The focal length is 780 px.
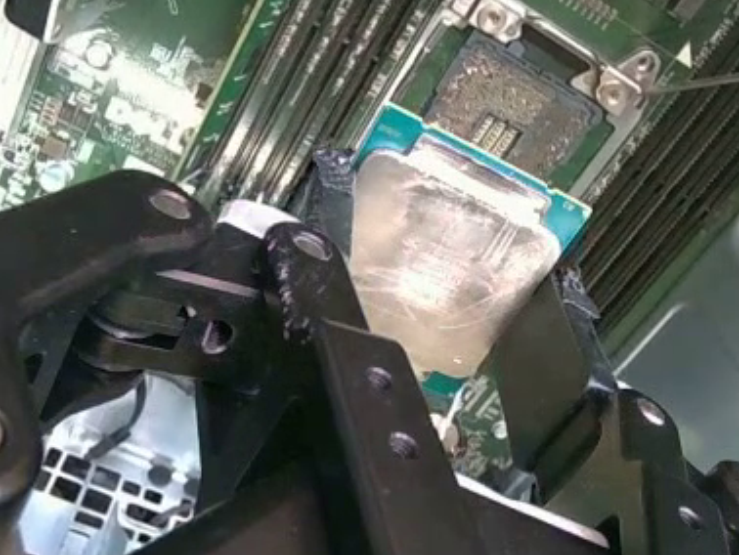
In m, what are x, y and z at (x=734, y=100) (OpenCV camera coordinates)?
(0.118, -0.057, 0.248)

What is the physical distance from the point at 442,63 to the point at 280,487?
191mm

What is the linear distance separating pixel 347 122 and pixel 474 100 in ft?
0.13

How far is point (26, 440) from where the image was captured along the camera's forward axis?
0.209ft

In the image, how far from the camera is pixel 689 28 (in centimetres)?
23.8

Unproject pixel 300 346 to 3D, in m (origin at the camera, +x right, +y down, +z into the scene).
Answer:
(-0.008, 0.008, 0.092)

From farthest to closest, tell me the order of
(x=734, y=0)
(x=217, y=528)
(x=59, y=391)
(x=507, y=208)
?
(x=734, y=0), (x=507, y=208), (x=59, y=391), (x=217, y=528)

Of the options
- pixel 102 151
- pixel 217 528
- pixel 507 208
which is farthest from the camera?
pixel 102 151

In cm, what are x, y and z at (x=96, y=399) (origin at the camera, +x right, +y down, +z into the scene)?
(-3.4, 1.5, 9.7)

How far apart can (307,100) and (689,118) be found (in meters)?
0.12

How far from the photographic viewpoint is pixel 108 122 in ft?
0.83

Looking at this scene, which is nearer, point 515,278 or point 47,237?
point 47,237

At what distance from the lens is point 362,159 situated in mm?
139

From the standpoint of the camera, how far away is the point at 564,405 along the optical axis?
5.00 inches

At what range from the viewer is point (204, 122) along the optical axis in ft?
0.72

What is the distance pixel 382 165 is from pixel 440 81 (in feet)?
0.38

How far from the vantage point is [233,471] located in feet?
0.32

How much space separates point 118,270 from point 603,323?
0.751 ft

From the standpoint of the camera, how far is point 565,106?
0.813 ft

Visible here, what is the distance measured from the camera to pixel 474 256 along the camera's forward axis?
5.76 inches

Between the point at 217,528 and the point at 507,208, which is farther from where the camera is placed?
the point at 507,208

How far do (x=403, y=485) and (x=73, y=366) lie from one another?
0.157ft
